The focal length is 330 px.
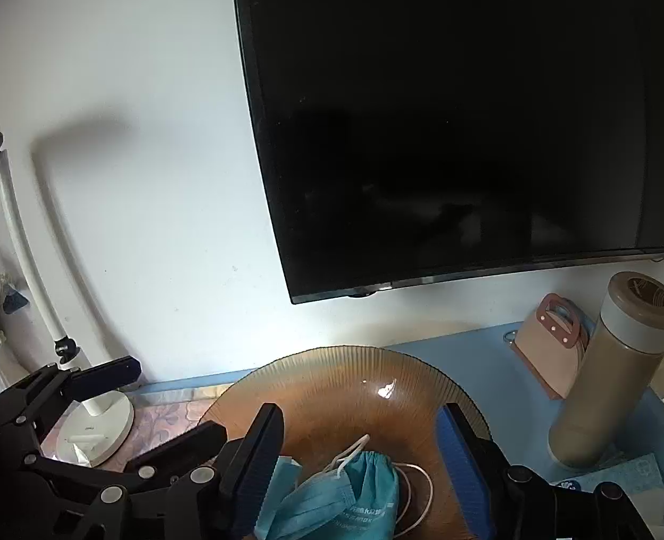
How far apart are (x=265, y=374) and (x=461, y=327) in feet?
0.930

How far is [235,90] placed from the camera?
29.3cm

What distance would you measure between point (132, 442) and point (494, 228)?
497 mm

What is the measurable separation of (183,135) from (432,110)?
25.0cm

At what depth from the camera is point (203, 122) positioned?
0.305m

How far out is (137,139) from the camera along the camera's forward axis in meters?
0.303

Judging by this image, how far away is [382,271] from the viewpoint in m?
0.277

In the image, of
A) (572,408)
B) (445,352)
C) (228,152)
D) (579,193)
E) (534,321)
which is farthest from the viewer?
(445,352)

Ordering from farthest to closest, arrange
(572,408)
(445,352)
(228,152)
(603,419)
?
1. (445,352)
2. (228,152)
3. (572,408)
4. (603,419)

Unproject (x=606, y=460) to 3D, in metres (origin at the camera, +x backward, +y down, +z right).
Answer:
(-0.202, 0.180, 0.280)

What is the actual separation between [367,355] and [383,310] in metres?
0.105

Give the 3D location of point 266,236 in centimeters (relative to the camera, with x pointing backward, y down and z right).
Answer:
(-36.8, -4.0, -7.4)

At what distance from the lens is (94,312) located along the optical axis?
0.394 metres

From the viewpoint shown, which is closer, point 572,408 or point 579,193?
point 572,408

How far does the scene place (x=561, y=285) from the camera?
411mm

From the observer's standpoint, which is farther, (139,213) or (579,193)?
(139,213)

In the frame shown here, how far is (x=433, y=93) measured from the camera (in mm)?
213

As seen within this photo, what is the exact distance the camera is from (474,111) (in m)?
0.218

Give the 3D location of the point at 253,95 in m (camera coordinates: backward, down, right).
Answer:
(-0.212, -0.130, -0.058)

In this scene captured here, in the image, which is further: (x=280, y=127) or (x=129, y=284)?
(x=129, y=284)

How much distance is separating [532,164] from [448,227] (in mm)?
99

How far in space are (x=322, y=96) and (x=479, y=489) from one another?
239mm

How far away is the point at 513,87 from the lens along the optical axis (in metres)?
0.207
